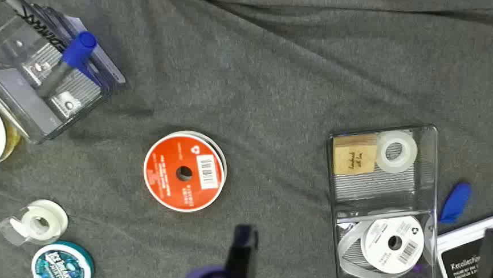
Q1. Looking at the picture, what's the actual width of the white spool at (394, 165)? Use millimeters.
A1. 53 millimeters

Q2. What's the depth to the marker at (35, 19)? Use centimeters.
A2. 38 centimeters

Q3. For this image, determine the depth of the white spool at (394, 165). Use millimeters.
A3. 537 millimeters

